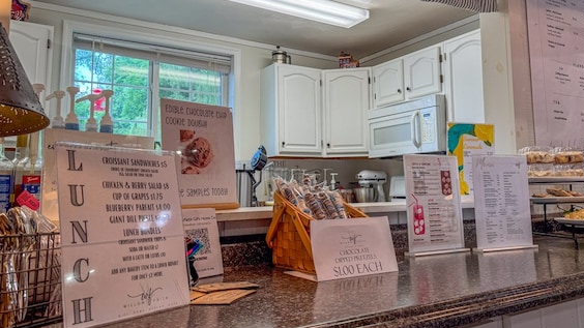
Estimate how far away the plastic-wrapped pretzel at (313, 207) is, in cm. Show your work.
Edge pixels: (306, 191), (322, 219)
Actual size ≈ 7.6 cm
Apparent size = √((322 − 306)² + (219 − 191)²) = 32 px
Focal length ≈ 480 px
Depth = focal length × actual size / apparent size = 480 × 7.6 / 32 = 114.0 cm
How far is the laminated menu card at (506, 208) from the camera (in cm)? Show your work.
Edge pixels: (496, 154), (503, 251)
Actual size ≈ 30.1 cm
Apparent size = √((503 − 496)² + (251 − 154)²) = 97 px
Depth = focal length × actual size / apparent size = 480 × 30.1 / 97 = 148.9 cm
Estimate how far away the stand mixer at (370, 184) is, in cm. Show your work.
Edge pixels: (371, 169), (371, 201)
Actual size ≈ 30.4 cm
Apparent size = 201 − 169 = 32 px
Depth = focal length × actual size / apparent size = 480 × 30.4 / 32 = 456.0 cm
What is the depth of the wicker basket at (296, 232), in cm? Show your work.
Edge pixels: (273, 198), (367, 216)
Actual size ≈ 22.7 cm
Apparent size = √((367 − 273)² + (216 − 198)²) = 96 px
Depth = focal length × actual size / apparent size = 480 × 22.7 / 96 = 113.5 cm
